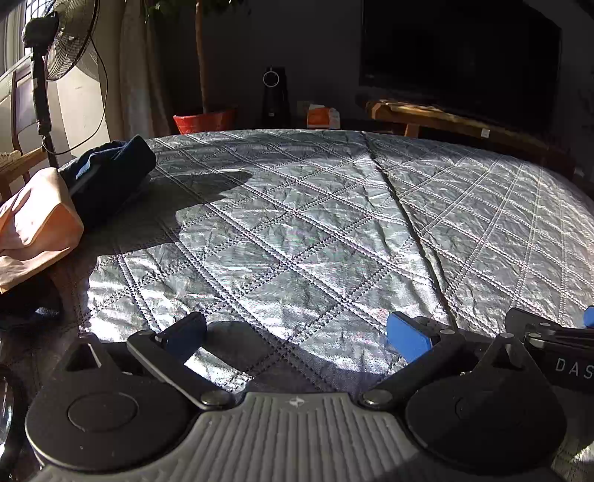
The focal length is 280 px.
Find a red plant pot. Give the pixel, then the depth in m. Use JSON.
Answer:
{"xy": [204, 121], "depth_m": 0.853}

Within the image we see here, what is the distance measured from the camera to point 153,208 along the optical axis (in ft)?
0.850

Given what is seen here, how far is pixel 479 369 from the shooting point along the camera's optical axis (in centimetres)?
6.2

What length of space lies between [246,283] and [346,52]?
1068 mm

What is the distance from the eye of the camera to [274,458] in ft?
0.136

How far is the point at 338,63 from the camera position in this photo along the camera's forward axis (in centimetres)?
88.9

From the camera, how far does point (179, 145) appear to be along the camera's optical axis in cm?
42.6

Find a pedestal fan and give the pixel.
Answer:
(63, 41)

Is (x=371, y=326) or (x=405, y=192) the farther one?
(x=405, y=192)

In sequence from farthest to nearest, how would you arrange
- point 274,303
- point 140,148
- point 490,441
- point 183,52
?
point 183,52 → point 140,148 → point 274,303 → point 490,441

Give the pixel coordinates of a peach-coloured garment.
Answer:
(33, 230)

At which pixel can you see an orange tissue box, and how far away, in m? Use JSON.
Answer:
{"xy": [323, 116], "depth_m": 0.963}

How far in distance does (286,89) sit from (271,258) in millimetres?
1010

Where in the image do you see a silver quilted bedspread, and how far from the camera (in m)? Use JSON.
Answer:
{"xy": [297, 230], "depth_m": 0.225}

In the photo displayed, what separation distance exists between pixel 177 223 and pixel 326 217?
135 millimetres

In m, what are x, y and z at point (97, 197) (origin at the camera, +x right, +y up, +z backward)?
(-0.192, 0.053, -0.214)

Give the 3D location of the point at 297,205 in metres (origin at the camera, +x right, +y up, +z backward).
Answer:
(0.001, 0.042, -0.256)

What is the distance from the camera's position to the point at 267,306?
163 mm

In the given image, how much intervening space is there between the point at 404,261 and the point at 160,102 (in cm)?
109.8

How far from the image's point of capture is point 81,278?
176mm

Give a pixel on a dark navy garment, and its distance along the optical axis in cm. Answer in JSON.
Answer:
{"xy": [111, 174], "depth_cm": 22.3}

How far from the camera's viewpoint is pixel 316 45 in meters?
0.846

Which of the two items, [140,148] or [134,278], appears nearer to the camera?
[134,278]
